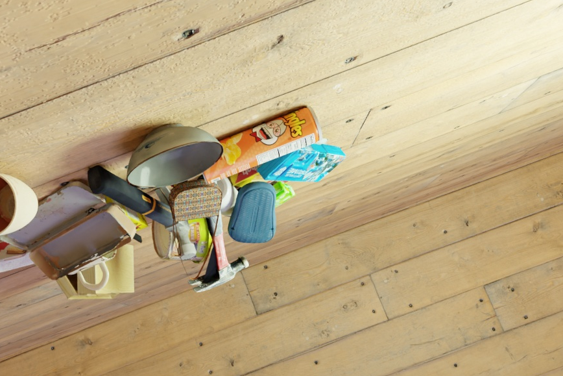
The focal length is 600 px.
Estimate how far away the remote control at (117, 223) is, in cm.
109.7
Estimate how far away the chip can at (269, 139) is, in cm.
101.8
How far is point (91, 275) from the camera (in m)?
1.33
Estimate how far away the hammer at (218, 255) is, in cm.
120.1
